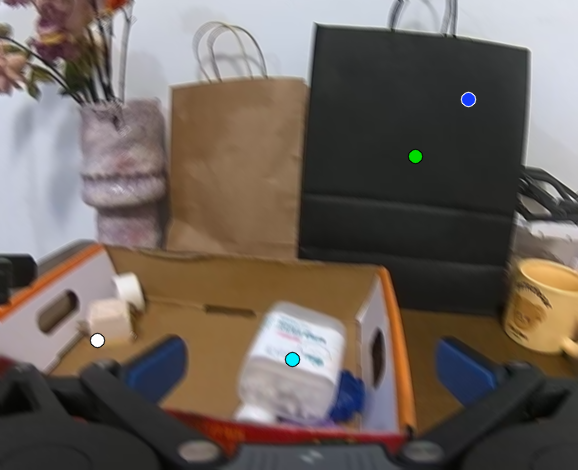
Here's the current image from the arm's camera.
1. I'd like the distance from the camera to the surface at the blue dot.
approximately 0.366 metres
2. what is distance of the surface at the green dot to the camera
approximately 0.399 metres
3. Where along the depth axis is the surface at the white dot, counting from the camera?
approximately 0.336 metres
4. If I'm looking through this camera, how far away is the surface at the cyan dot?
approximately 0.238 metres
